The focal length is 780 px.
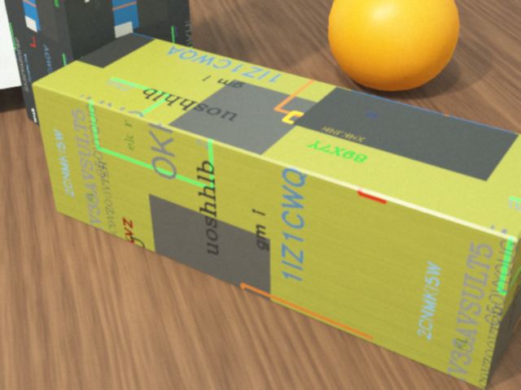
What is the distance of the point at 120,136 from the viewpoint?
32.0cm

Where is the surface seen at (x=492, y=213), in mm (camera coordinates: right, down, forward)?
(75, 6, 252)

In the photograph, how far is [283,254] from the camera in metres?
0.302

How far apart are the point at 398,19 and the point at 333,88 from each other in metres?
0.120

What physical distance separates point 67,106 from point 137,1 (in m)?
0.085

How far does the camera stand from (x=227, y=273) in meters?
0.326

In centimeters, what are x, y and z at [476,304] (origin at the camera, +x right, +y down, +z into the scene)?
(7.3, 3.7, 26.2)

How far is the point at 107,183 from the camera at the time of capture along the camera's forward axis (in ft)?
1.116

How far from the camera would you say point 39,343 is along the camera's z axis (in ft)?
0.990

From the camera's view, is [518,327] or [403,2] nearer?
[518,327]

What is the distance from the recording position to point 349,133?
0.970 feet

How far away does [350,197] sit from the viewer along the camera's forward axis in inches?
10.59

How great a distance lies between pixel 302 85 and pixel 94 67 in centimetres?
9.4

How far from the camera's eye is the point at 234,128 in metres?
0.300

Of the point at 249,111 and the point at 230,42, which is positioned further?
the point at 230,42

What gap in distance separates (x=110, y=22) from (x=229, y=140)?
0.125m
